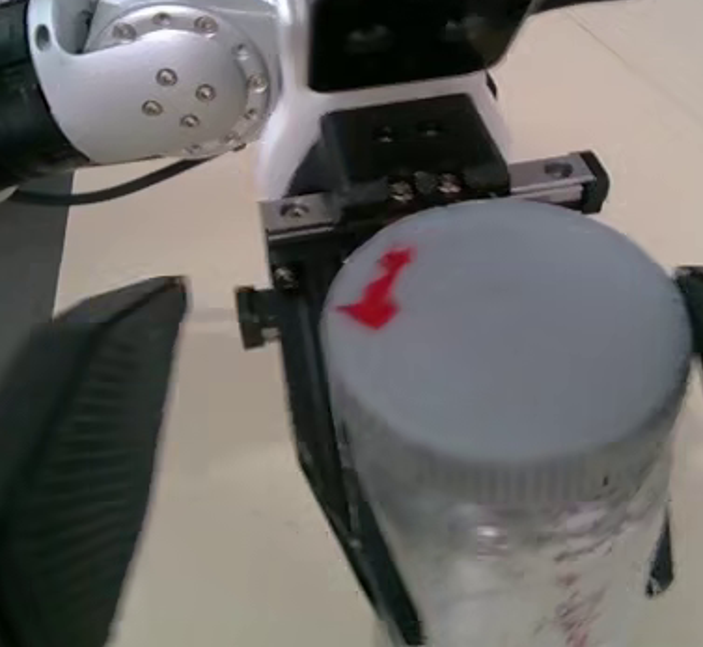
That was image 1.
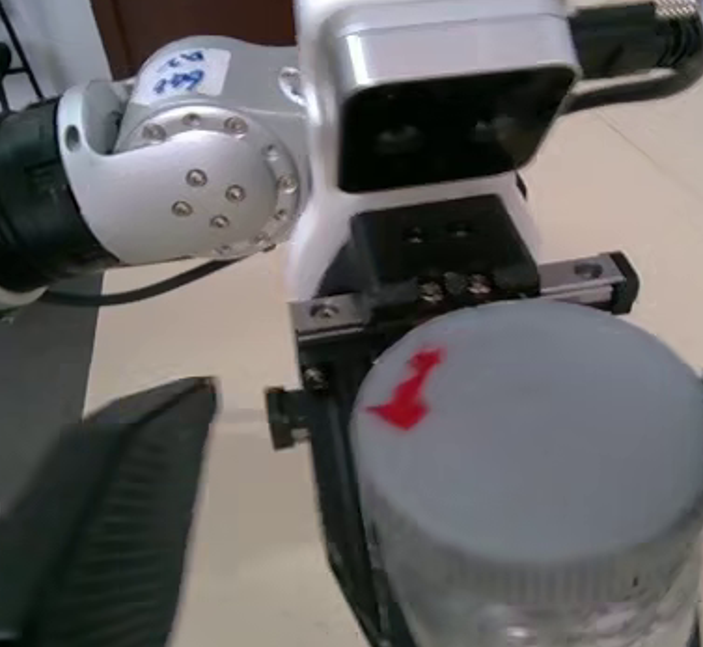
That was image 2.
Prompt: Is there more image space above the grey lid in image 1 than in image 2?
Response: no

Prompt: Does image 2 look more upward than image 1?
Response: yes

